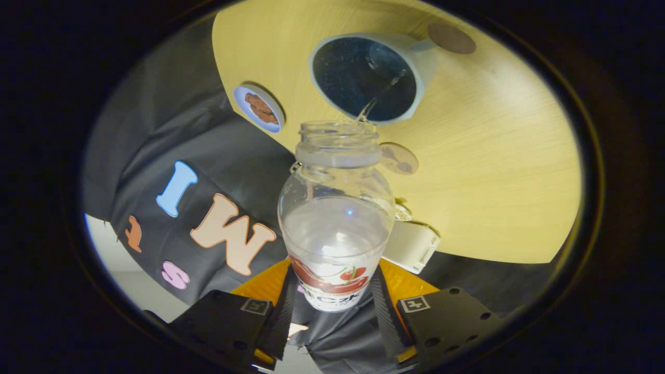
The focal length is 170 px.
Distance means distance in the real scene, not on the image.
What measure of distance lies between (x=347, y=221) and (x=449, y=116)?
0.655ft

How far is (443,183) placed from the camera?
29.1 centimetres

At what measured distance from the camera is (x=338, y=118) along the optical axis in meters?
0.315

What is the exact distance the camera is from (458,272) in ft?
1.927

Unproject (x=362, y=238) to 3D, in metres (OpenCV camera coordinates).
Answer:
(0.013, 0.025, 0.081)

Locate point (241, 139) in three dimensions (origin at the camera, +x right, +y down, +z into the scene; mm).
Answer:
(-429, -281, 646)

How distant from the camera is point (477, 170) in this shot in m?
0.200

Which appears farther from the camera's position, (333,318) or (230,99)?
(333,318)

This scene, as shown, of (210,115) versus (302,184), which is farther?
(210,115)

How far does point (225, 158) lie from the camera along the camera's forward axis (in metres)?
0.625

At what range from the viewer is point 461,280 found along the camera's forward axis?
538 mm

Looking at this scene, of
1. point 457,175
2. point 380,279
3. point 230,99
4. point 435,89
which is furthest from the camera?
point 230,99

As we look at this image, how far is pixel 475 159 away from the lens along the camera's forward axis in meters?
0.185

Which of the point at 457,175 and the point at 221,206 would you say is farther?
the point at 221,206

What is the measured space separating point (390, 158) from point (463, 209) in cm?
22.4

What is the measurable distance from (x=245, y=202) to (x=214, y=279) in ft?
1.661

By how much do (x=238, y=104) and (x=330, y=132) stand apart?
1.638ft

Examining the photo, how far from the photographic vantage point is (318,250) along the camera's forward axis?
0.080 metres

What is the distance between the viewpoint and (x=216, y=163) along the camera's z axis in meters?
0.611

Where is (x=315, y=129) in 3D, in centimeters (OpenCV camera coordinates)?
(-1.0, -3.4, 7.3)

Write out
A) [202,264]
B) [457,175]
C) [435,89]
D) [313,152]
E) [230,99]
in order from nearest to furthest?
[313,152], [435,89], [457,175], [230,99], [202,264]

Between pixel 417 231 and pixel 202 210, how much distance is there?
851mm

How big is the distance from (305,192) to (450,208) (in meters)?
0.396
